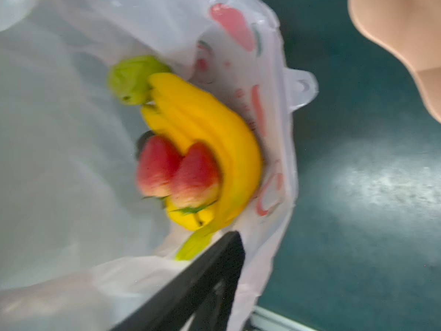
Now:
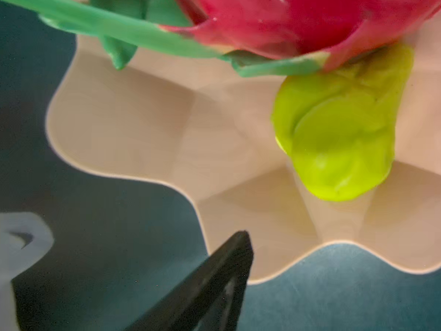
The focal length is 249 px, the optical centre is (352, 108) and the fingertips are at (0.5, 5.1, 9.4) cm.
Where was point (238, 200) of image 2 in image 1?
out of view
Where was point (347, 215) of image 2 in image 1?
out of view
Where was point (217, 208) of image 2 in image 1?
[429, 79]
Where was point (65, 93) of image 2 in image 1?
out of view
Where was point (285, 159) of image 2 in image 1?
out of view
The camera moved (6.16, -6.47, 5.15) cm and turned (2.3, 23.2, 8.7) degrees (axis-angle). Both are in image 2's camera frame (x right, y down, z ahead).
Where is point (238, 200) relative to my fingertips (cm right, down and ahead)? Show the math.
In image 1: out of view, so can't triangulate
Estimated depth: about 14.5 cm
Right of the camera: about -6.7 cm
Down from the camera: about 5.0 cm
Offset = (right, down, depth) - fingertips = (-6.7, 5.0, 14.5) - (0.5, 5.1, 9.4) = (-7.2, -0.1, 5.1) cm
Would the fingertips close on that exact spot? no
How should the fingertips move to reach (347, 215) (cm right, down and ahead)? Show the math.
In image 1: out of view, so can't triangulate
Estimated depth: about 14.9 cm
Right of the camera: about -0.3 cm
Down from the camera: about 6.0 cm
Offset = (right, down, depth) - fingertips = (-0.3, 6.0, 14.9) - (0.5, 5.1, 9.4) = (-0.8, 0.9, 5.5) cm
Would the fingertips close on that exact spot? no
